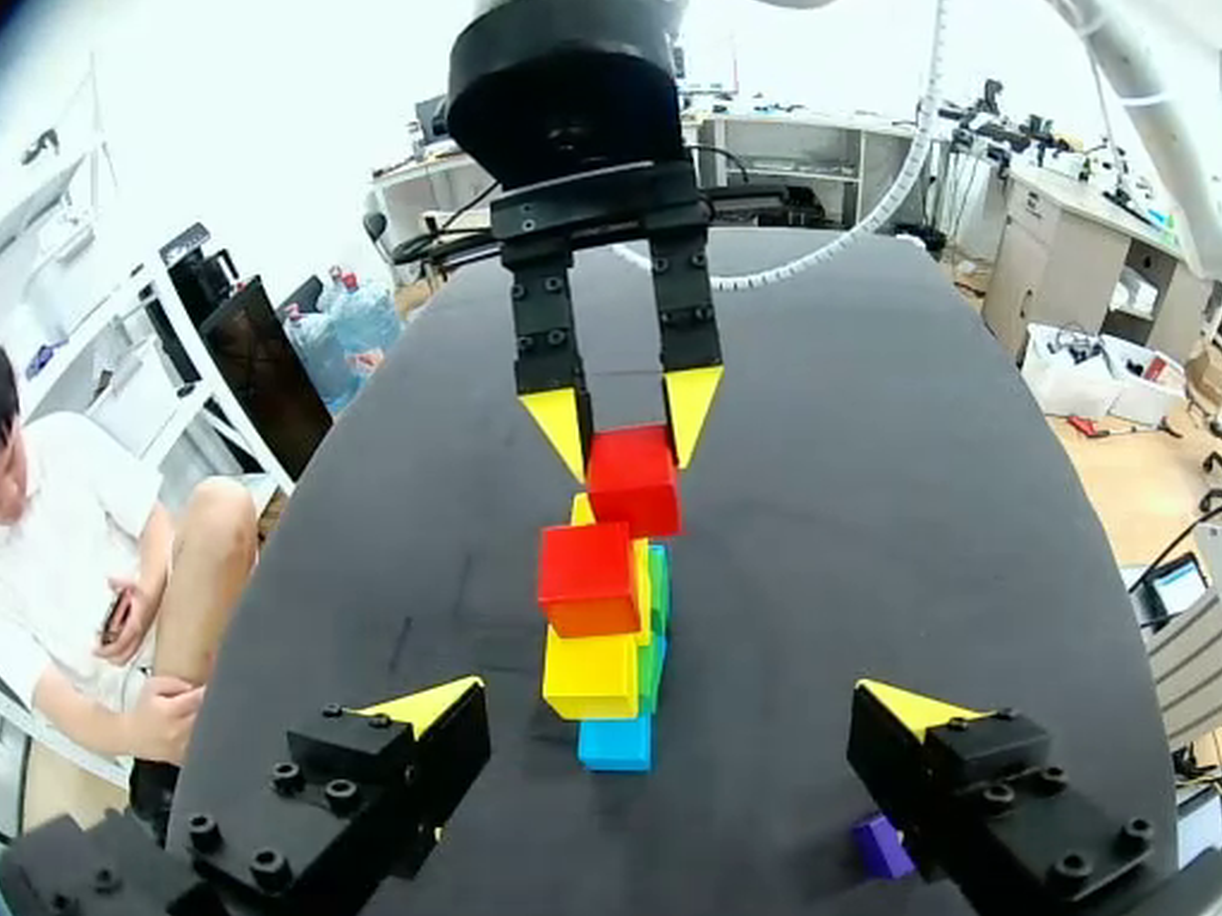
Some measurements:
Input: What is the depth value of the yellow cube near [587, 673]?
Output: Approx. 16.7 cm.
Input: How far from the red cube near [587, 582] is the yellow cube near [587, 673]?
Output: Approx. 3.5 cm.
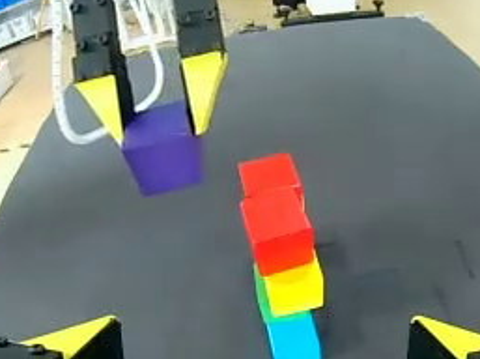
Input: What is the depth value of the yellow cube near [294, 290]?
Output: Approx. 20.3 cm.
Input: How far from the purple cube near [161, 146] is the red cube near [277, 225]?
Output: Approx. 6.7 cm.
